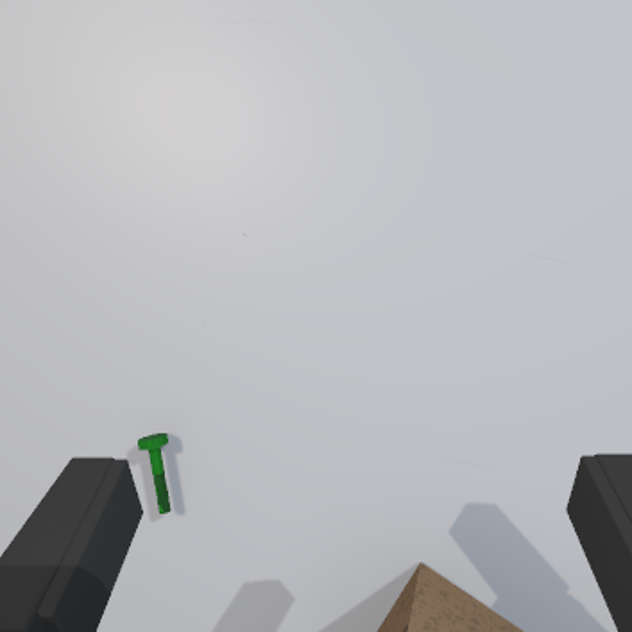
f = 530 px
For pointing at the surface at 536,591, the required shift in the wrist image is down.
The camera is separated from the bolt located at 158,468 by 18 centimetres.
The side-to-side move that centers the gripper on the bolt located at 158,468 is 6 centimetres to the left.
